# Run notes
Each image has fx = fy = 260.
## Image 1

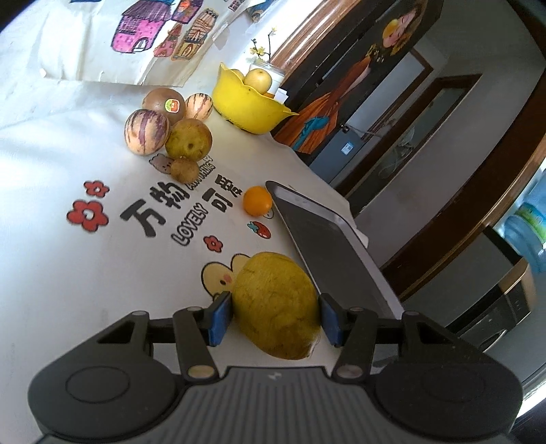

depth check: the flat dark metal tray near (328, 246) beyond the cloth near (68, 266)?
yes

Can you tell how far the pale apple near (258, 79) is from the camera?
41.9 centimetres

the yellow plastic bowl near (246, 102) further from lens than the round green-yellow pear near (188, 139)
yes

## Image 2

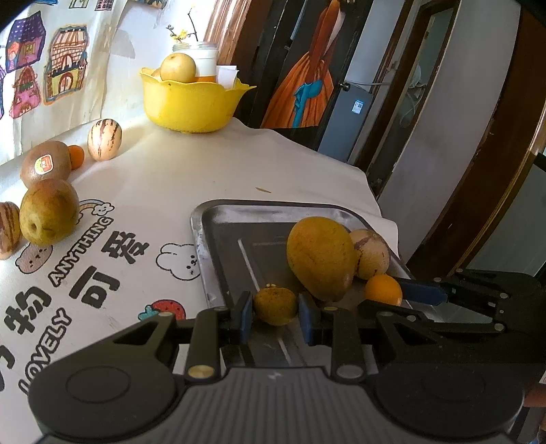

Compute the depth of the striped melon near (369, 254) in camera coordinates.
21.1 centimetres

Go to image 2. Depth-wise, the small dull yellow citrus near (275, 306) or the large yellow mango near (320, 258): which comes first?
the small dull yellow citrus

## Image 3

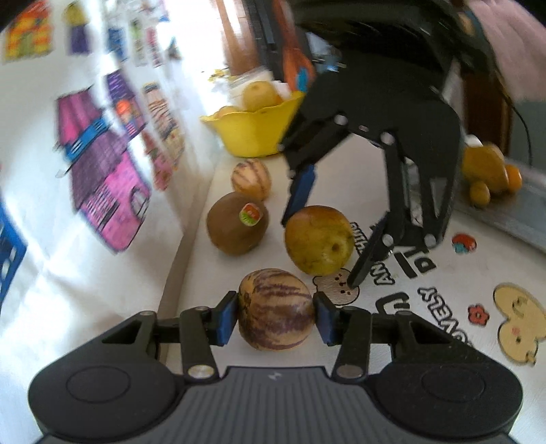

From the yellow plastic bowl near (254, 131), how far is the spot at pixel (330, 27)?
29.2 centimetres

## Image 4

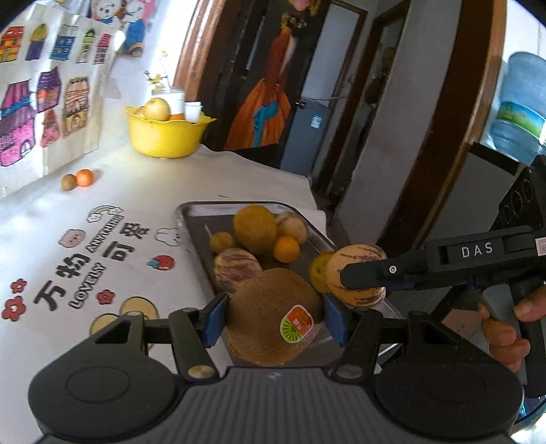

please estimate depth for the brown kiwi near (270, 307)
12.6 centimetres

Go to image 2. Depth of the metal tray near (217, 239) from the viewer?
21.6 centimetres

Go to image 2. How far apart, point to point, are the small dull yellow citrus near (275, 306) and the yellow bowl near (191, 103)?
33.8 centimetres

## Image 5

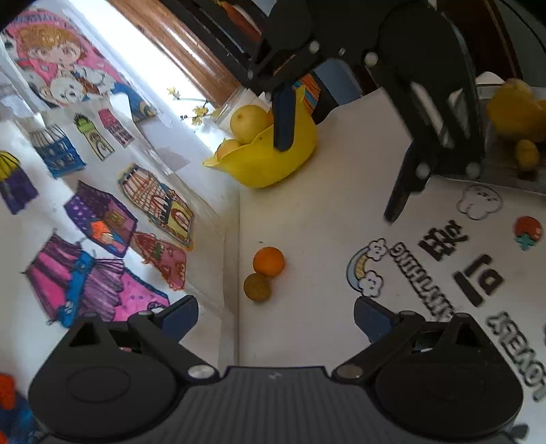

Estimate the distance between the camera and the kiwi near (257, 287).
24.3 centimetres

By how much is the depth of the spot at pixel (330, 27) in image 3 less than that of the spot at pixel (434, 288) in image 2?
6.3 centimetres

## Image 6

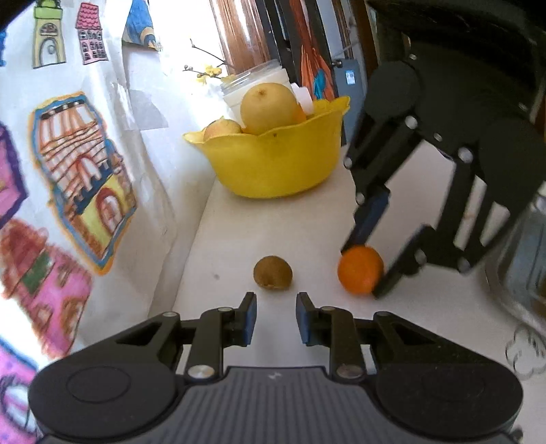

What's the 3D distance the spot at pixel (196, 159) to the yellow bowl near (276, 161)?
13.4 centimetres

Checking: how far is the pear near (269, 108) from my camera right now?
20.4 centimetres

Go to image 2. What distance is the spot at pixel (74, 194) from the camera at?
15.2 centimetres

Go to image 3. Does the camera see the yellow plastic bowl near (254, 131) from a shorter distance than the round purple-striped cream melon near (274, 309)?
no

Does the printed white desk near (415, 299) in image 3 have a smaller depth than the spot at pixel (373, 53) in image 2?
yes

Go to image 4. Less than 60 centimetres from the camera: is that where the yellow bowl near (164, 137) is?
yes

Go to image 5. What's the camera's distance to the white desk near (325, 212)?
28.6 centimetres

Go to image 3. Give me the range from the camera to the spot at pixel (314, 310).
13.9 centimetres

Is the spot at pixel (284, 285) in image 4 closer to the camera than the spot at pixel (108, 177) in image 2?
yes

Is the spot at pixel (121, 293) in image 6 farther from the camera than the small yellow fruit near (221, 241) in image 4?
no

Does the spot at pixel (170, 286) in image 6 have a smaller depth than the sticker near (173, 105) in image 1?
yes

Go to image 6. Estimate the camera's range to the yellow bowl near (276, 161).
25.2 centimetres

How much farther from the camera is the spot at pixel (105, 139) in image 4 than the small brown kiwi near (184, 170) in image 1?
20.7 centimetres

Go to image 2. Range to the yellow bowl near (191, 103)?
33.4 centimetres

